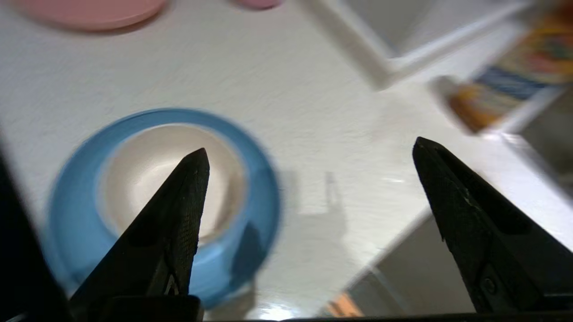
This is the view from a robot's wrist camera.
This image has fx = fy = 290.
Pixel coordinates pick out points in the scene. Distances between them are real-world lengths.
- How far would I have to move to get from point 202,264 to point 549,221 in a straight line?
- 415 millimeters
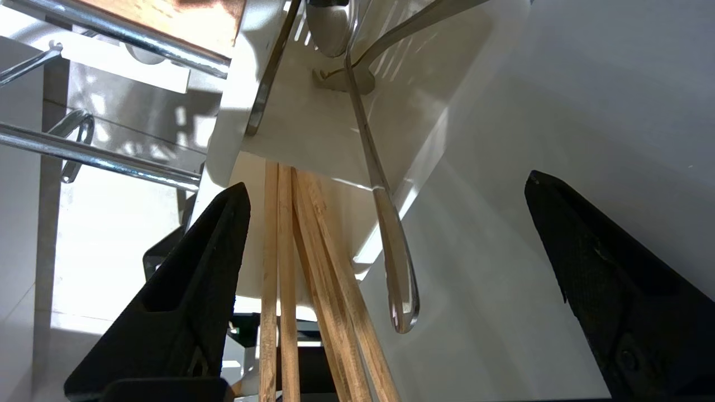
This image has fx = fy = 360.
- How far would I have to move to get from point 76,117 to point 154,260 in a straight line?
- 323 millimeters
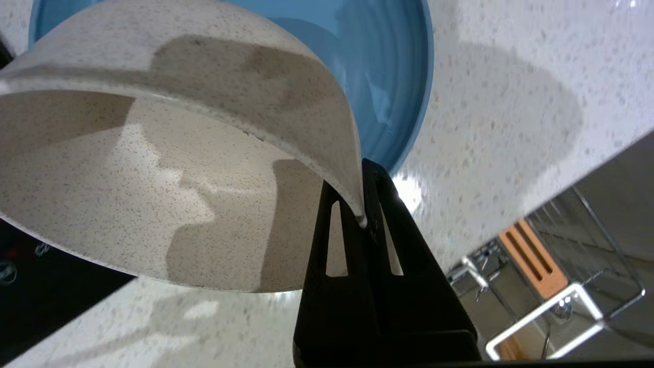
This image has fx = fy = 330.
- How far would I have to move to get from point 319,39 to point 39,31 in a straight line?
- 144 millimeters
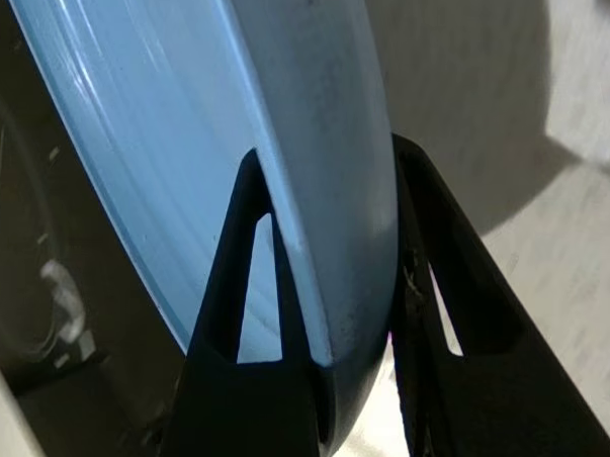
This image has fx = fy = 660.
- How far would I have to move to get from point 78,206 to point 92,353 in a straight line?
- 80 millimeters
